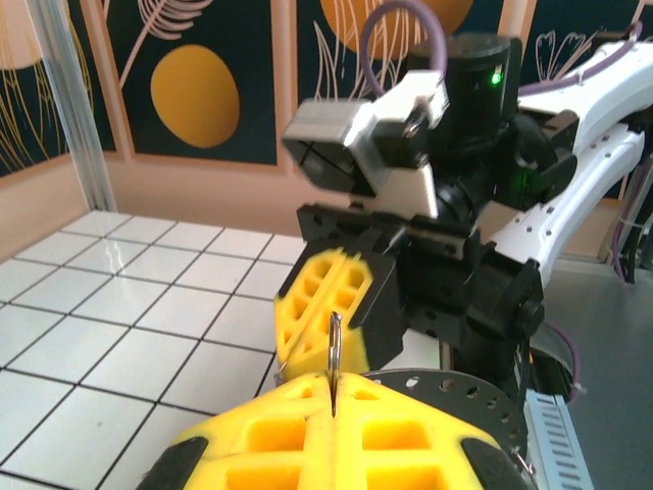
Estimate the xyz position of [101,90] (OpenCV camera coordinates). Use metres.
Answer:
(-0.434, -0.305, 0.777)

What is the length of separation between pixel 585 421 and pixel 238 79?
0.704 meters

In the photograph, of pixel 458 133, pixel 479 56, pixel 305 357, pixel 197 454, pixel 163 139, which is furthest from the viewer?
pixel 163 139

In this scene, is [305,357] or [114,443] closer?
[305,357]

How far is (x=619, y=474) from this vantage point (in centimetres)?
37.2

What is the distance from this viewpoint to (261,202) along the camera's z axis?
810 mm

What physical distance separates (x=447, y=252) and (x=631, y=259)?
2.074ft

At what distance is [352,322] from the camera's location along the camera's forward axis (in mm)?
177

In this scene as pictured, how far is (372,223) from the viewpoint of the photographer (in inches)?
8.27

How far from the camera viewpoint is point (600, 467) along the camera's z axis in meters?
0.378

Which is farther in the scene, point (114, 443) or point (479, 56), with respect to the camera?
point (114, 443)

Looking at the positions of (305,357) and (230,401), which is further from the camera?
(230,401)

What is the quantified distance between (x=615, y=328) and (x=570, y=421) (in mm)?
202

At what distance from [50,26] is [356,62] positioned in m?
0.555

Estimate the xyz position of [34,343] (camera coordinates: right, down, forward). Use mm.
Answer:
(-364, 121, 500)

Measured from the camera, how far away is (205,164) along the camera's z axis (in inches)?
31.61

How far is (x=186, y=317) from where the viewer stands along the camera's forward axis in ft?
1.808

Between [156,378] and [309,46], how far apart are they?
544 mm

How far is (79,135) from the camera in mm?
807

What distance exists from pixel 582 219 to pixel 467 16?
0.357 m

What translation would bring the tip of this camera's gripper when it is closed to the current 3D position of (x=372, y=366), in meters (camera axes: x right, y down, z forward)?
(0.022, 0.023, 0.098)

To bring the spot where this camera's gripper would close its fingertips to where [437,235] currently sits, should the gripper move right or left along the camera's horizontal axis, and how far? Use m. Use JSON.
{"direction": "right", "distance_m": 0.055}

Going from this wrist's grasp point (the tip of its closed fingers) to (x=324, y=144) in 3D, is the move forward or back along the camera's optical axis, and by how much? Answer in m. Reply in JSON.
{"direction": "forward", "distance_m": 0.079}

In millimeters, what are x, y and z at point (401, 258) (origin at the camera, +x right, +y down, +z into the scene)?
(38, 6, 202)

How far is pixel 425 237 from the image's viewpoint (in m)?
0.202

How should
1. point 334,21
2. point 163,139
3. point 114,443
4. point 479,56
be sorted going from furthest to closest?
1. point 163,139
2. point 334,21
3. point 114,443
4. point 479,56

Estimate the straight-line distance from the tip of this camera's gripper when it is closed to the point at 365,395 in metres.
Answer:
0.015
